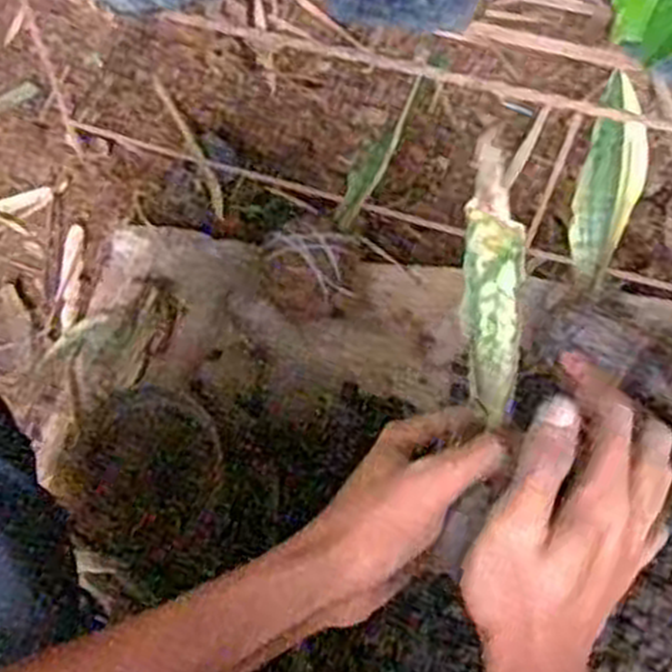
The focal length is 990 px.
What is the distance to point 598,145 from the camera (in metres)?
0.97

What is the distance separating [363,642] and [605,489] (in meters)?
0.43

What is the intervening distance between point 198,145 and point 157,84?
12.5cm

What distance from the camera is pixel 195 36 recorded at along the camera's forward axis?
122.4 cm

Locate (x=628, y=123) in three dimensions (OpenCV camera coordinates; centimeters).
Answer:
(27.6, -20.2, 94.0)

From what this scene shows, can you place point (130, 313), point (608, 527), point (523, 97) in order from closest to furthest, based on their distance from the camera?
point (608, 527), point (130, 313), point (523, 97)

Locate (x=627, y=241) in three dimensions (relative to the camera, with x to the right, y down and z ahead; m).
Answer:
(0.311, -0.102, 1.072)

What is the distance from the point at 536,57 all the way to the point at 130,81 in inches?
19.44

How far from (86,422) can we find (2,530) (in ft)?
1.25

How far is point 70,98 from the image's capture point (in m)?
1.16

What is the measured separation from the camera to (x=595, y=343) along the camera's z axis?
92.6 cm

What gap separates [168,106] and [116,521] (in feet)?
1.74

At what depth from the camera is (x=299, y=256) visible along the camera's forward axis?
0.96 m

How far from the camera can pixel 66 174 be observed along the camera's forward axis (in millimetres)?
1124

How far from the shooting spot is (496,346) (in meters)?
0.49

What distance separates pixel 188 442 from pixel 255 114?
0.44m

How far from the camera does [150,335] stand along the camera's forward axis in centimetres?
99.1

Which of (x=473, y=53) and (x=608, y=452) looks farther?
(x=473, y=53)

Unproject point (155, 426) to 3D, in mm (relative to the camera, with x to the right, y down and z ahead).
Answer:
(-159, 79, 870)

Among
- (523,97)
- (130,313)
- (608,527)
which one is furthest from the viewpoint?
(523,97)

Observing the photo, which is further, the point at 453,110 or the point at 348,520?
the point at 453,110

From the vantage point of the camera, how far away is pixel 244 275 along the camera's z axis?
1.00 meters

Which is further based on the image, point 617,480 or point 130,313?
point 130,313
